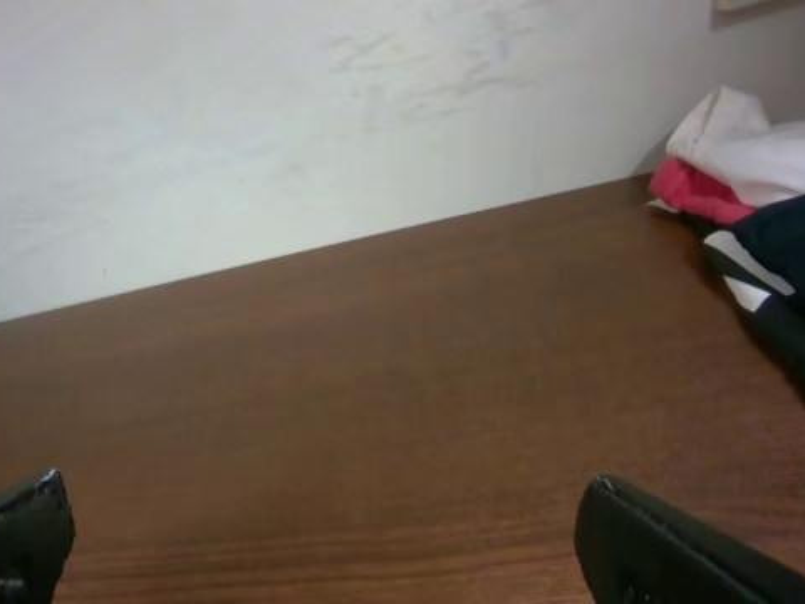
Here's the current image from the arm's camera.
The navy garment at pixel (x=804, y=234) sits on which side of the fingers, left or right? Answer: Right
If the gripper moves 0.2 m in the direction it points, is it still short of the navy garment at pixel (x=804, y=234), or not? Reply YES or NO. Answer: YES
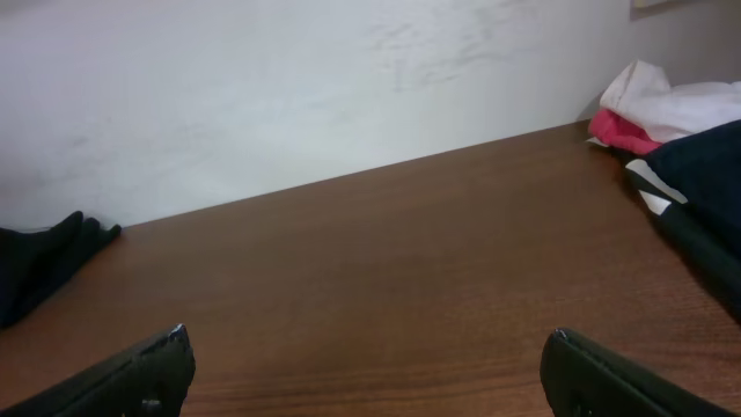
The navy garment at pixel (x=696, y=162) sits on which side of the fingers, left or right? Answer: Right
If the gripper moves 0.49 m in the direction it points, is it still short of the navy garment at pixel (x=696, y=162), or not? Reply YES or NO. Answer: NO
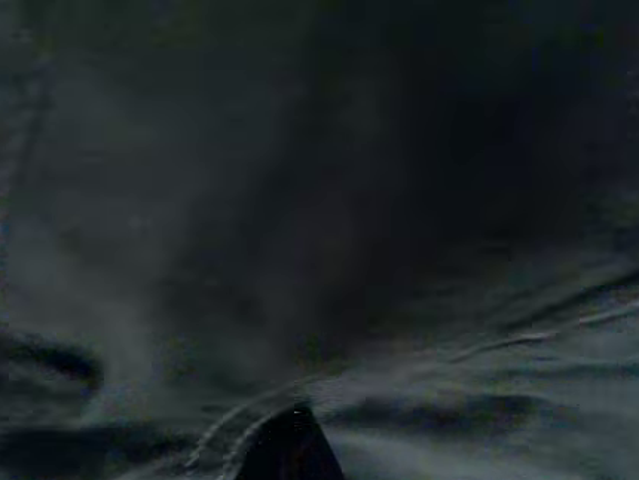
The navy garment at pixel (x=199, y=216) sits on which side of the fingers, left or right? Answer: Left
